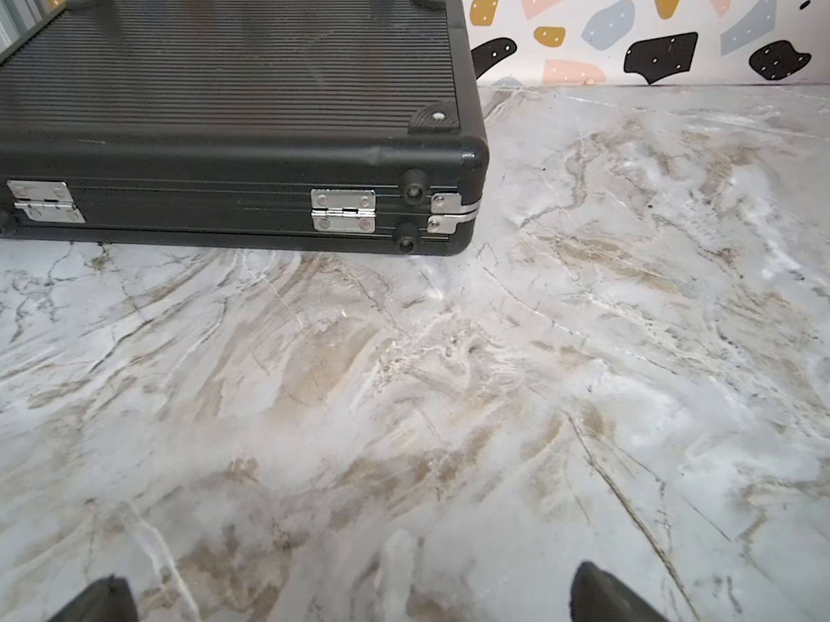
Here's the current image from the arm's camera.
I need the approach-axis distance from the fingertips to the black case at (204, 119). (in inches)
7.5 in
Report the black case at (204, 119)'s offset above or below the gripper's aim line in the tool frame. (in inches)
up 2.9 in
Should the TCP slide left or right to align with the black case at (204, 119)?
left
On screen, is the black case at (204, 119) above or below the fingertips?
above
